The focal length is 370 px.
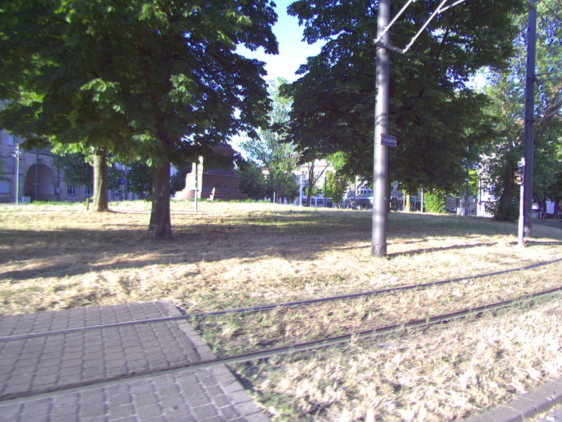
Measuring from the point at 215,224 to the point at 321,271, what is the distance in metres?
7.06

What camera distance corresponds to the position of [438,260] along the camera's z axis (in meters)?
9.20

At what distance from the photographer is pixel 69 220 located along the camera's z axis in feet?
41.5

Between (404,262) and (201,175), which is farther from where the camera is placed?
(201,175)

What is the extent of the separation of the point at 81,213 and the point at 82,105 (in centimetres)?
626

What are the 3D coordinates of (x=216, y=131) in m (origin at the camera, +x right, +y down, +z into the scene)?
(-1.72, -2.03, 9.83)

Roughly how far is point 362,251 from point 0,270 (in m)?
7.44

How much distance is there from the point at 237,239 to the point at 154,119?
367 centimetres

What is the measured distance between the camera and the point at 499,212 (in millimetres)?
27366

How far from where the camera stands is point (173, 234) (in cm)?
1075

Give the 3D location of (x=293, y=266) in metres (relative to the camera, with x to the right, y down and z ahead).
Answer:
(0.25, 1.07, 7.39)

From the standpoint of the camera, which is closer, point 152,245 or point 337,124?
point 152,245

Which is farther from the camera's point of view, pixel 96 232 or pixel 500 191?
pixel 500 191

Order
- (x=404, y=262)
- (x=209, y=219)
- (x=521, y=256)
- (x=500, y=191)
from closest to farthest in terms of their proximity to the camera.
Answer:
(x=404, y=262) → (x=521, y=256) → (x=209, y=219) → (x=500, y=191)

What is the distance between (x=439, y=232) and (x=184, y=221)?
977cm

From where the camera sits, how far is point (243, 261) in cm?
761

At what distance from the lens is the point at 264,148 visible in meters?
68.3

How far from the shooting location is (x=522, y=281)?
7.25 m

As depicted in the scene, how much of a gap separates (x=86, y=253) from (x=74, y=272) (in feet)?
5.23

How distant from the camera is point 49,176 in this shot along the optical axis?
76154 mm

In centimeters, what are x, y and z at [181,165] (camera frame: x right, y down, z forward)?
(-252, -110, 944)

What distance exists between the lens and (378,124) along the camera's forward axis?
29.8ft

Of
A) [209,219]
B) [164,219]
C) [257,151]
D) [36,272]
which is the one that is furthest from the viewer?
[257,151]
